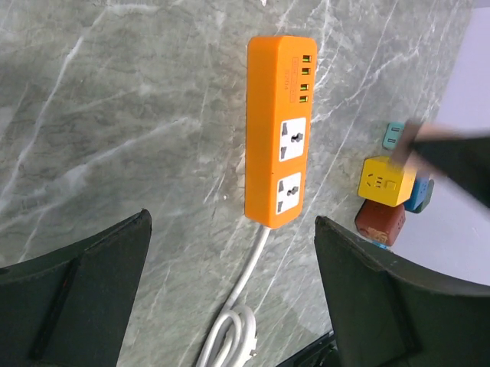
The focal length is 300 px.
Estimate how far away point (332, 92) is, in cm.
33.2
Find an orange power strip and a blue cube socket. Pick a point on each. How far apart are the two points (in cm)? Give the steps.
Orange power strip: pixel (281, 66), depth: about 21.8 cm
Blue cube socket: pixel (419, 191), depth: about 49.0 cm
Difference in the image plane: about 27.9 cm
Depth difference = 49.0 - 21.8 = 27.2 cm
Straight-line distance = sqrt(difference in the image plane^2 + depth difference^2) = sqrt(27.9^2 + 27.2^2) = 39.0 cm
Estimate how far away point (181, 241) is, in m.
0.238
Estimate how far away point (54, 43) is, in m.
0.145
